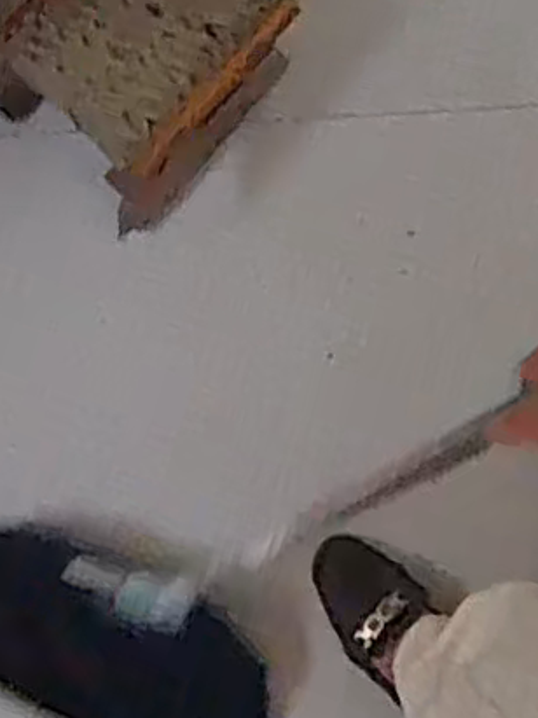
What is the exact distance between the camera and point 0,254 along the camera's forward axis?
112.7 centimetres

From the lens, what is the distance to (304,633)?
103.8cm

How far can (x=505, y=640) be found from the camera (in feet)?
2.572

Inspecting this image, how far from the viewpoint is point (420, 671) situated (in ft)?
3.005

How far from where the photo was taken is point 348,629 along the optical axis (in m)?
1.023

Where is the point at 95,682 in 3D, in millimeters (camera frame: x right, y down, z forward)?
(-174, 308, 1018)

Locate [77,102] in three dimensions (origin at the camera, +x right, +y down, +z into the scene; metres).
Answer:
(-0.189, -0.254, 0.932)

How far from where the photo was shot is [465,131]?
1124 millimetres

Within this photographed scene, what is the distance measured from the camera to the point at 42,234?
3.698 ft

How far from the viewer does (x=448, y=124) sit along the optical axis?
112.7 cm

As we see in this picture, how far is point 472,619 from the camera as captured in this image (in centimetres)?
88.5
